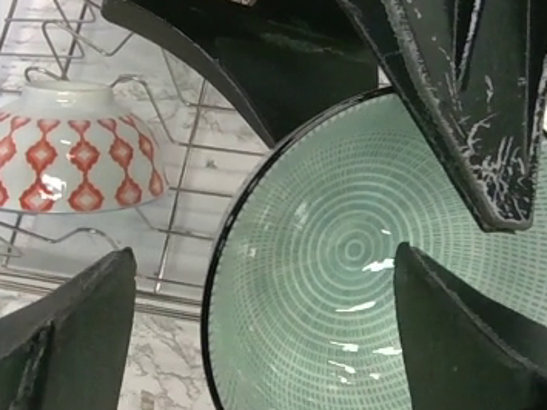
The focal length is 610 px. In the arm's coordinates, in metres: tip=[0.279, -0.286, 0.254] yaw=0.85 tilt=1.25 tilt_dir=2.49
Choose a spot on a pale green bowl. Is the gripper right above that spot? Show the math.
Pale green bowl: pixel (301, 335)
Where the gripper would land: (265, 263)
Offset right in the picture ~ 0.005 m
Offset up in the picture ~ -0.015 m
Picture right, in the arm's axes = (cos(yaw), sin(yaw)) = (cos(0.85), sin(0.85)) = (0.660, 0.751)
Picture up, in the arm's axes = (-sin(yaw), cos(yaw)) = (-0.751, 0.660)
Move = offset right * picture right + offset up * picture up = 0.005 * (0.660, 0.751) + (-0.015) * (-0.751, 0.660) = (0.015, -0.006) m
New position = tip + move = (0.279, -0.286) + (0.015, -0.006) = (0.294, -0.292) m
Length of the move = sqrt(0.015**2 + (-0.006)**2) = 0.016 m
Lined up (within 0.02 m)? 0.016 < 0.02, so yes
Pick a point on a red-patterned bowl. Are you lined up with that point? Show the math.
Red-patterned bowl: pixel (62, 150)
Where the gripper would land: (265, 263)
Offset right in the picture ~ -0.129 m
Offset up in the picture ~ 0.091 m
Picture right, in the arm's axes = (cos(yaw), sin(yaw)) = (cos(0.85), sin(0.85)) = (0.660, 0.751)
Picture up, in the arm's axes = (-sin(yaw), cos(yaw)) = (-0.751, 0.660)
Move = offset right * picture right + offset up * picture up = -0.129 * (0.660, 0.751) + 0.091 * (-0.751, 0.660) = (-0.153, -0.037) m
New position = tip + move = (0.279, -0.286) + (-0.153, -0.037) = (0.126, -0.323) m
Length of the move = sqrt((-0.153)**2 + (-0.037)**2) = 0.157 m
Lined up (within 0.02 m)? 0.157 >= 0.02, so no
